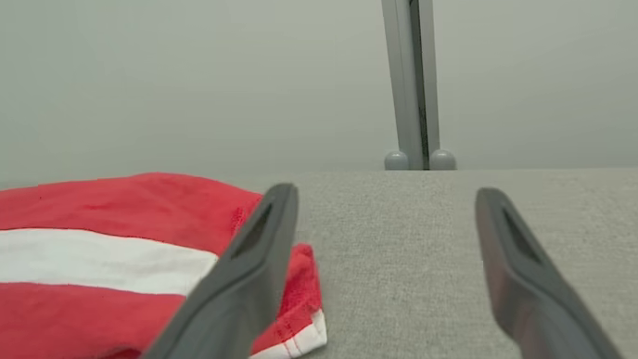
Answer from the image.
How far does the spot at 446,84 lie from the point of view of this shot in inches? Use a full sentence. The camera is separated from the spot at 446,84 by 23.7 inches.
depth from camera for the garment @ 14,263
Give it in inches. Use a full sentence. The distance from the camera to the garment @ 14,263 is 8.8 inches.
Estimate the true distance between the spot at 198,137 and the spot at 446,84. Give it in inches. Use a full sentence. Measured point to point, the spot at 198,137 and the spot at 446,84 are 16.2 inches apart.
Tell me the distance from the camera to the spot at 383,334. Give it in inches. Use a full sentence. Seen from the camera, the spot at 383,334 lies at a depth of 8.9 inches.
